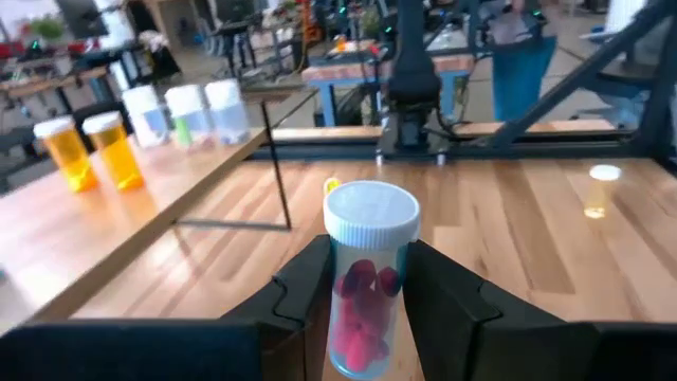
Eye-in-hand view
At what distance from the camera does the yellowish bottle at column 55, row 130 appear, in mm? 287
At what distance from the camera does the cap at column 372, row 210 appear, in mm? 98
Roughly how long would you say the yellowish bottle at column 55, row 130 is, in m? 0.065
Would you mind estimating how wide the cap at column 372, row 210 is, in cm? 2.7
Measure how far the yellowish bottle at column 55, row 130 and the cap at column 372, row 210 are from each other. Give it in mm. 319
